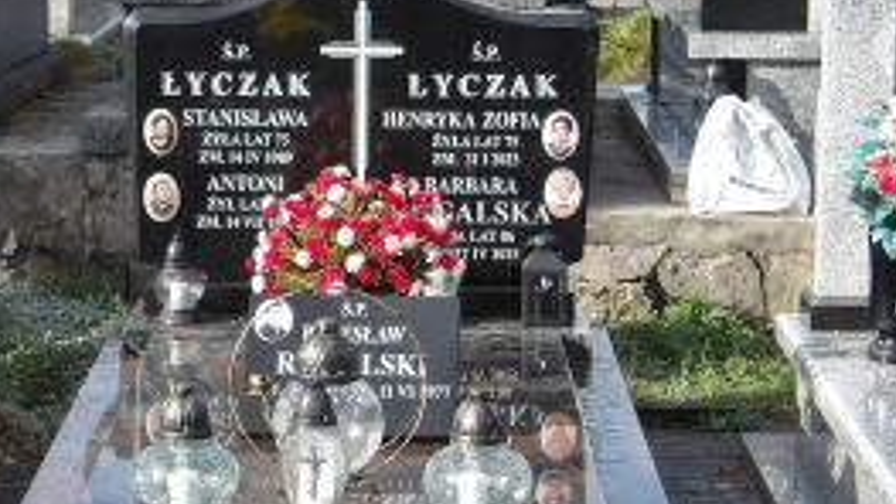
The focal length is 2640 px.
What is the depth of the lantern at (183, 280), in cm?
540.3
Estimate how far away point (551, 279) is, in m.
5.077
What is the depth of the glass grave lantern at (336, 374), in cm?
426.3
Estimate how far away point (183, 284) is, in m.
5.349
